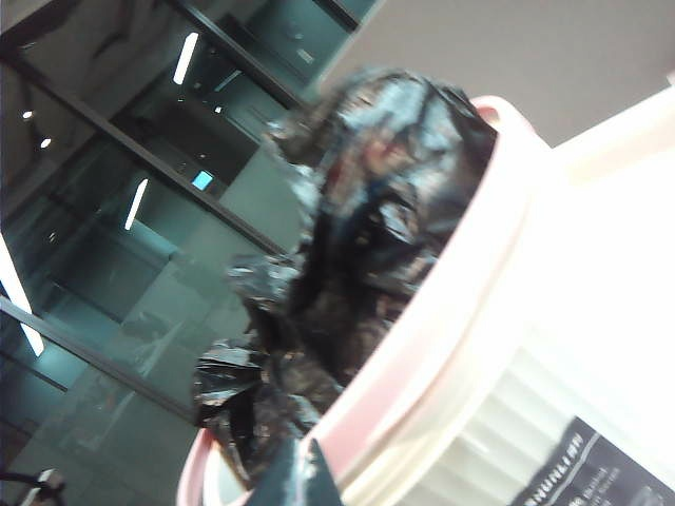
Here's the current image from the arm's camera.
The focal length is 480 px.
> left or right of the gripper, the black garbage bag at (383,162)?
right
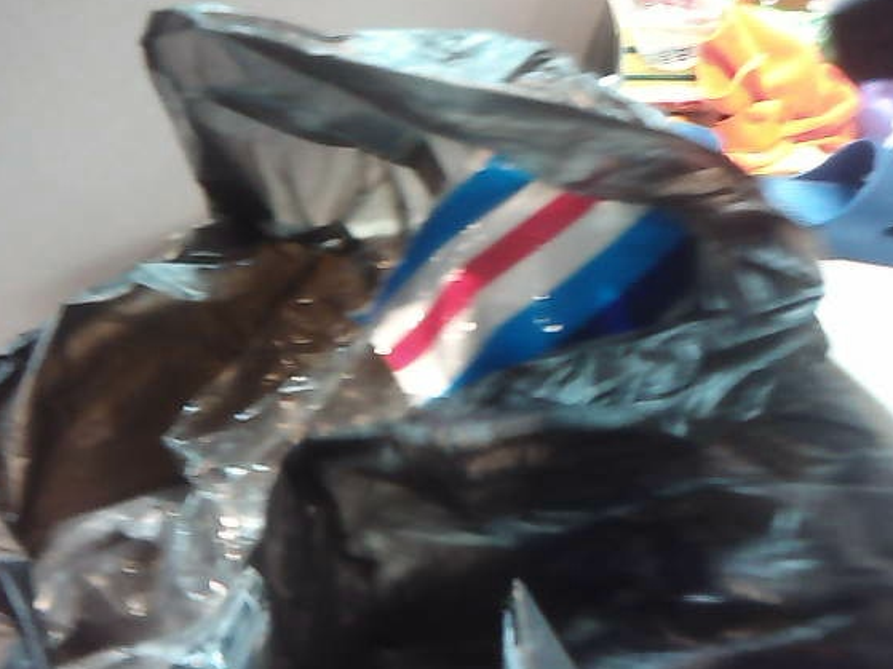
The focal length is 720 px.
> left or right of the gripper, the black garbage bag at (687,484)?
right
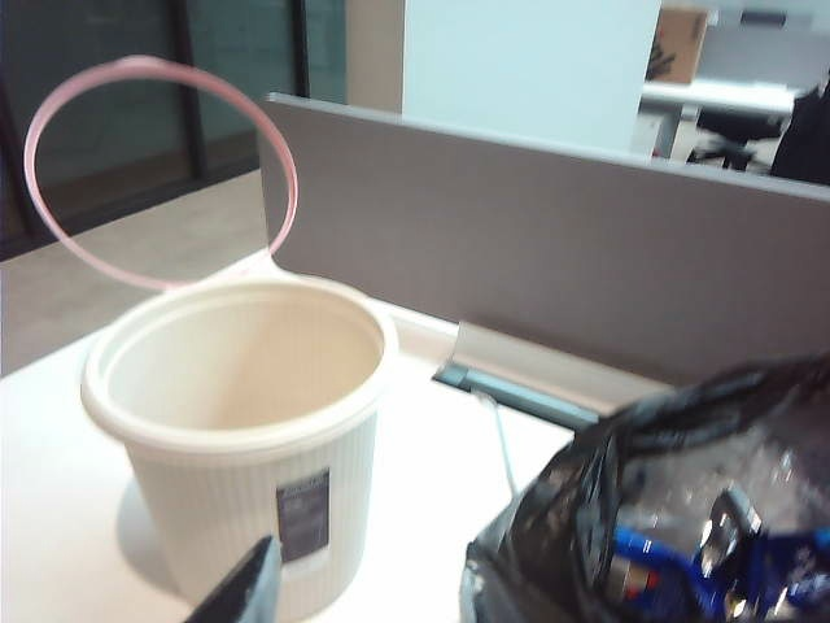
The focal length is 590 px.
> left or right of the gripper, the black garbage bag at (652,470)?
right
